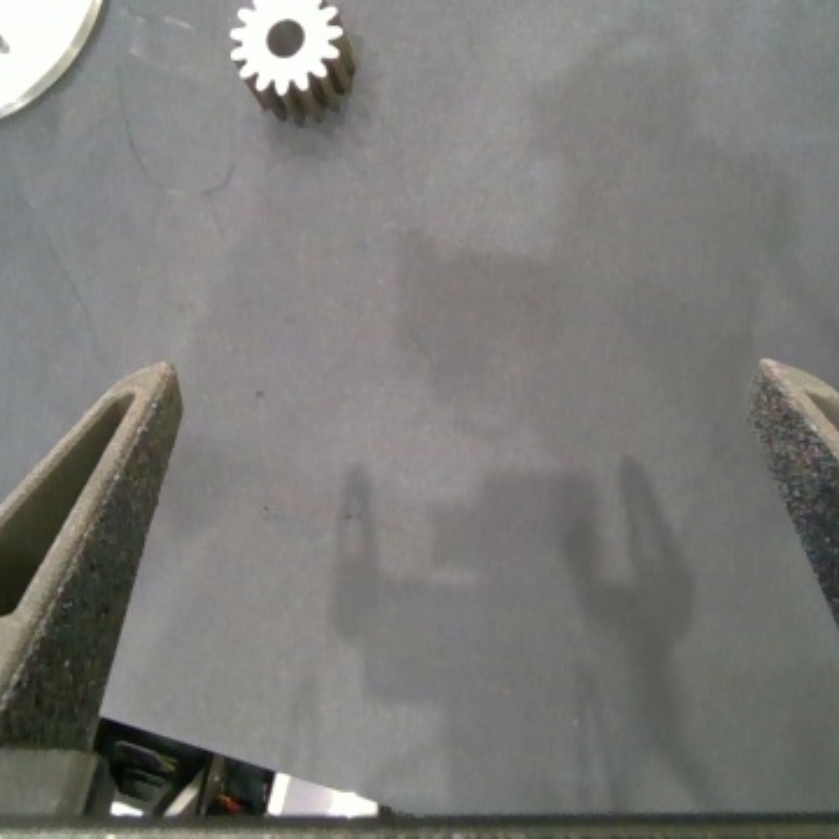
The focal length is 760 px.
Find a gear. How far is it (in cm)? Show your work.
Location: (294, 54)
Opposite edges: (236, 61), (353, 61)
Apparent span = 353 - 236 = 117 px
Real span ≈ 4.3 cm
Depth = focal length * real span / apparent span = 760 * 4.3 / 117 = 27.9 cm
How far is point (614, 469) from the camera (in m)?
0.28
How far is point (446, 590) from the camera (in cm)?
28.3
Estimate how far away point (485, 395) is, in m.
0.28
